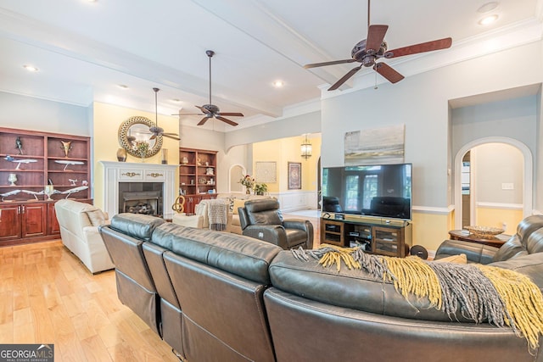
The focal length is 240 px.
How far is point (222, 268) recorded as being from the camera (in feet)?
3.84

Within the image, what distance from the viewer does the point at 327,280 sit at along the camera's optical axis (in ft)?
2.85

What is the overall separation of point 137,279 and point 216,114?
3.07 metres

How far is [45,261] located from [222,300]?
4.12 meters

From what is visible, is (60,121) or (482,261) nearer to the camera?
(482,261)

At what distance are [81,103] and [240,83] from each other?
12.7 feet

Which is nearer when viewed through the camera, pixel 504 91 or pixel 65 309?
pixel 65 309

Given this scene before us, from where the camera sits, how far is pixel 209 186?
26.6 feet

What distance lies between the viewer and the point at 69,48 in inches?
126

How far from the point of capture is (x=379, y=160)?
421 cm

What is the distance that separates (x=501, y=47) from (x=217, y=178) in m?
7.20

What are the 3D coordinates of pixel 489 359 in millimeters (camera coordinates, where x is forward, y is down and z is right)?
(687, 508, 619)

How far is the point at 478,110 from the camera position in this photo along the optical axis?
12.4 feet

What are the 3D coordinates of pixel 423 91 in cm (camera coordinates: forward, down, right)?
(380, -140, 239)

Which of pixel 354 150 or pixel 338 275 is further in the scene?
pixel 354 150

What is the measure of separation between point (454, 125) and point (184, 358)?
477 centimetres

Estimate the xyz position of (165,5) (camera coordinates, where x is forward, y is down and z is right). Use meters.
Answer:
(2.73, -1.98, -1.20)

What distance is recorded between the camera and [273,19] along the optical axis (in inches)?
115

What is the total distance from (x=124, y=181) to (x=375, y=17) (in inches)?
226

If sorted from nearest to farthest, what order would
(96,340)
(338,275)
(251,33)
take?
(338,275) → (96,340) → (251,33)

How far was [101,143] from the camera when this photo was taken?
213 inches

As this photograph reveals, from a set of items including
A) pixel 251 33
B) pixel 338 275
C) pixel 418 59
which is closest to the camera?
pixel 338 275

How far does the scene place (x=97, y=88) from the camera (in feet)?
16.7
